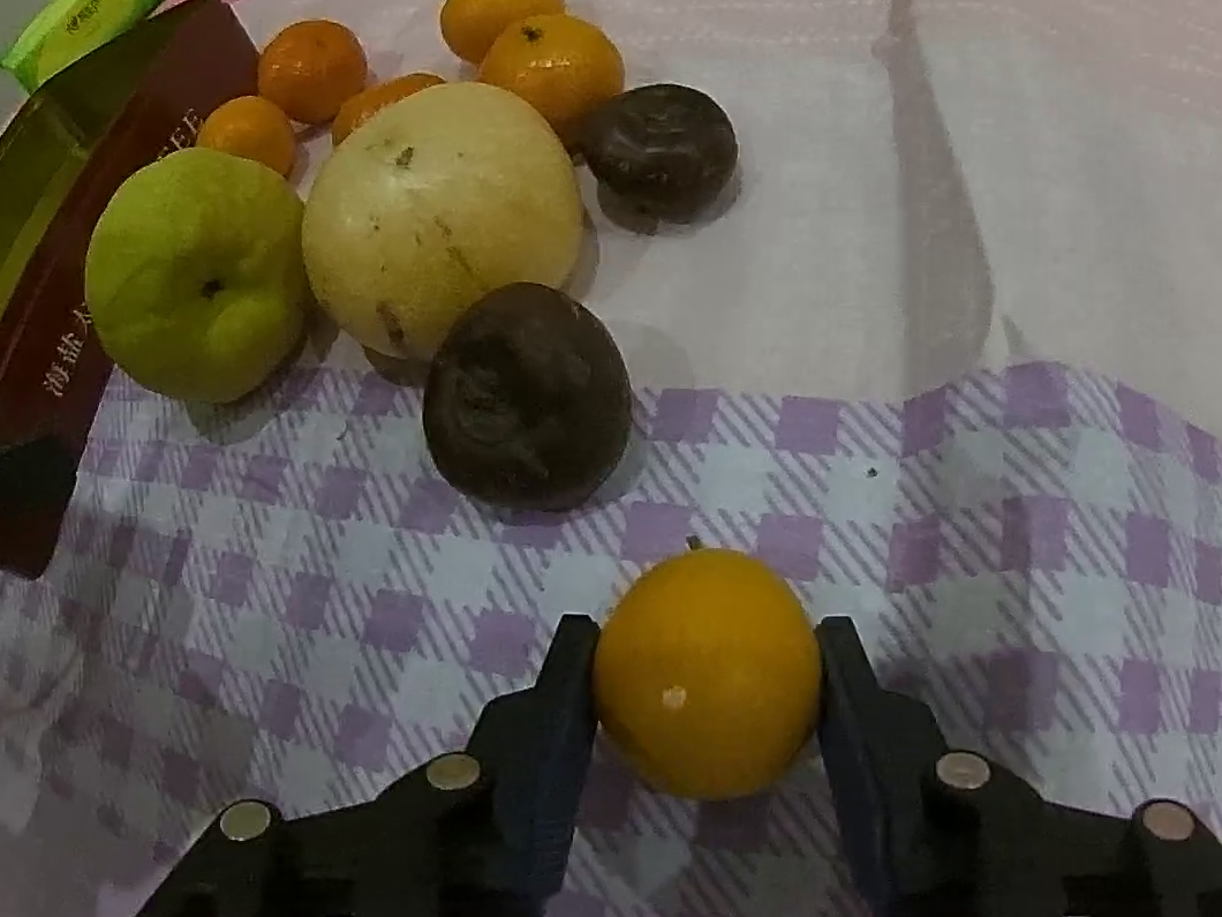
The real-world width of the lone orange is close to 36 millimetres.
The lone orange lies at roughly 95 millimetres from the camera.
